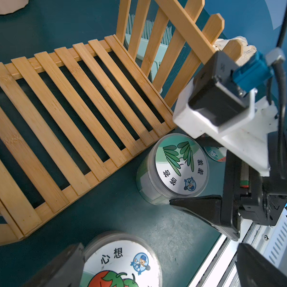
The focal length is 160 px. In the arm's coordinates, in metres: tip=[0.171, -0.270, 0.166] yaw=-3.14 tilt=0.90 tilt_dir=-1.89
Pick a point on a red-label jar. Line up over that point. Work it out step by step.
Red-label jar: at (122, 263)
Going straight down, the gripper lands at: (132, 238)
Offset right in the image ~ -0.008 m
Offset up in the image ~ -0.020 m
Image right, in the arm's axes = (cos(yaw), sin(yaw)) = (cos(-3.14), sin(-3.14)) = (-1.000, -0.002)
Image up, in the arm's axes = (-sin(yaw), cos(yaw)) = (0.002, -1.000)
Move = offset right * image right + offset up * image up = -0.008 * (-1.000, -0.002) + (-0.020) * (0.002, -1.000) = (0.008, 0.020) m
New position = tip + move = (0.171, -0.270) + (0.008, 0.020) = (0.179, -0.250) m
Distance to move = sqrt(0.008**2 + 0.020**2) = 0.022 m
Lined up before moving (within 0.02 m)? 0.022 >= 0.02, so no
